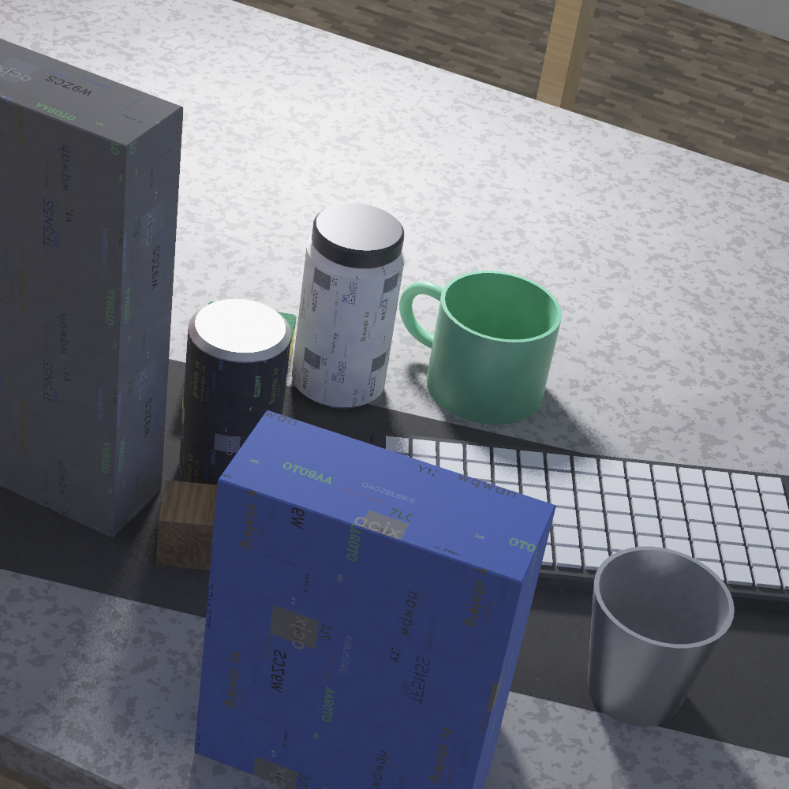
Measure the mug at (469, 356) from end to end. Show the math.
Physical size ~ 11.2 cm
Endpoints: (456, 415), (489, 270)
Size in pixels = sqrt((489 - 456)**2 + (415 - 270)**2) = 149 px
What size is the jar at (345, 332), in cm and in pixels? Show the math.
Physical size ~ 14.7 cm
Endpoints: (337, 407), (361, 203)
Size in pixels = sqrt((361 - 337)**2 + (407 - 203)**2) = 205 px
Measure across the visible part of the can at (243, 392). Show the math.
Physical size ~ 6.5 cm
Endpoints: (183, 389), (284, 395)
Size in pixels = sqrt((284 - 183)**2 + (395 - 389)**2) = 101 px
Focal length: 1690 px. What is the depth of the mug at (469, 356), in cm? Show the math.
Depth = focal length * physical size / size in pixels = 1690 * 11.2 / 149 = 127.0 cm
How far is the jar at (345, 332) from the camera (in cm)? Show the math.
Depth = focal length * physical size / size in pixels = 1690 * 14.7 / 205 = 121.2 cm
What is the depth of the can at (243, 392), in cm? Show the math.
Depth = focal length * physical size / size in pixels = 1690 * 6.5 / 101 = 108.8 cm
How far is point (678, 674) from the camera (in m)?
0.98
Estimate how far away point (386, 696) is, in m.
0.88
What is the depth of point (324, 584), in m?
0.85
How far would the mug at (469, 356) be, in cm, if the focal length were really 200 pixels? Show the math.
Depth = focal length * physical size / size in pixels = 200 * 11.2 / 149 = 15.0 cm
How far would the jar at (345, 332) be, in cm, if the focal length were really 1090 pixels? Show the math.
Depth = focal length * physical size / size in pixels = 1090 * 14.7 / 205 = 78.2 cm
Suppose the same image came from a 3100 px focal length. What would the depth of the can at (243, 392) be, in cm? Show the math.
Depth = focal length * physical size / size in pixels = 3100 * 6.5 / 101 = 199.5 cm
